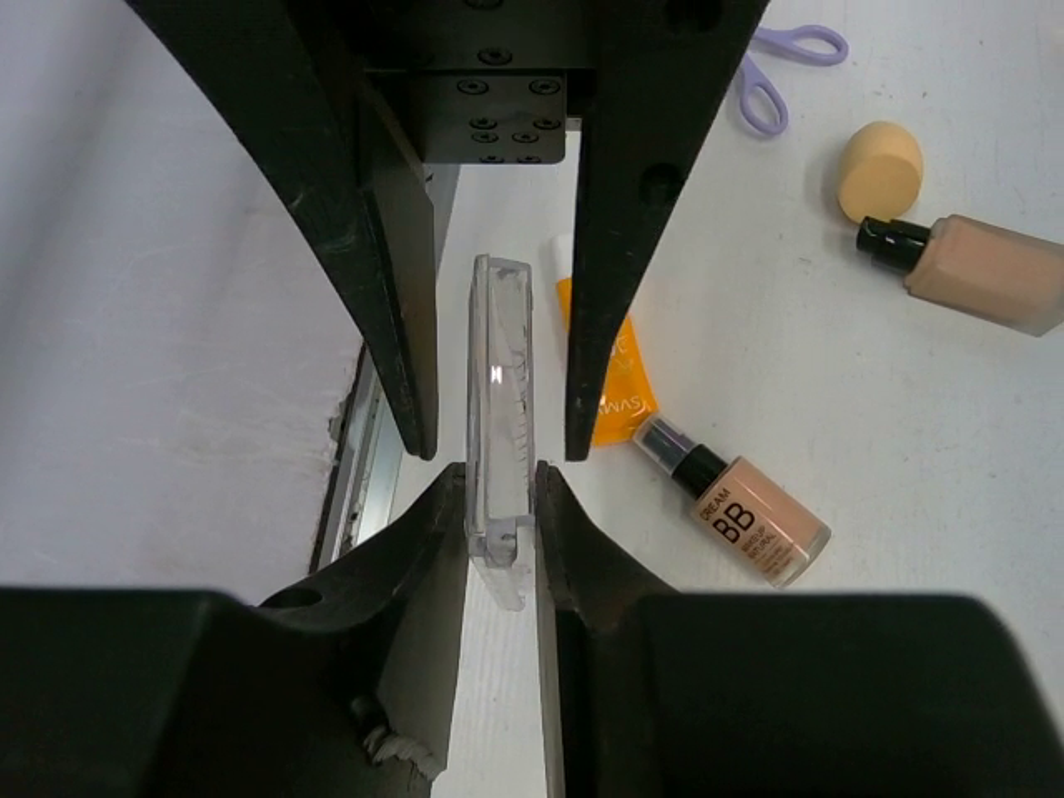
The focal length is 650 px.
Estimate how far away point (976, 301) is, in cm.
31.5
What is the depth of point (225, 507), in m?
0.358
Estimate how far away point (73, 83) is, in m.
0.470
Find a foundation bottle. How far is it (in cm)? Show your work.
Location: (743, 511)
Edges: (641, 426), (809, 564)
Size in the image = √((809 − 641)² + (564 − 426)²) = 217 px
Real size ≈ 9.6 cm
Distance = focal length × real size ÷ size in the image = 650 × 9.6 ÷ 217 = 28.8 cm
